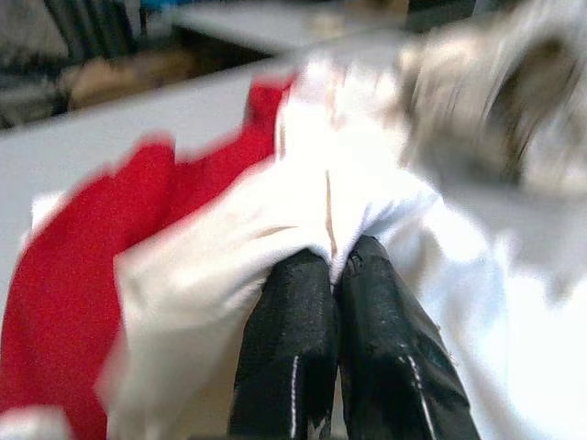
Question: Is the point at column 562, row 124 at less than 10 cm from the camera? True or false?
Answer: false

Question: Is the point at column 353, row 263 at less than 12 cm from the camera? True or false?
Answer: true

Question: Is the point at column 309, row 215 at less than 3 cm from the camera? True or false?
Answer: false

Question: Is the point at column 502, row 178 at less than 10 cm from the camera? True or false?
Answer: false

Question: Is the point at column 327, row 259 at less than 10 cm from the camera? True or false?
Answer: true

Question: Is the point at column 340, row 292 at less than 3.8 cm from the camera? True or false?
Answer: false

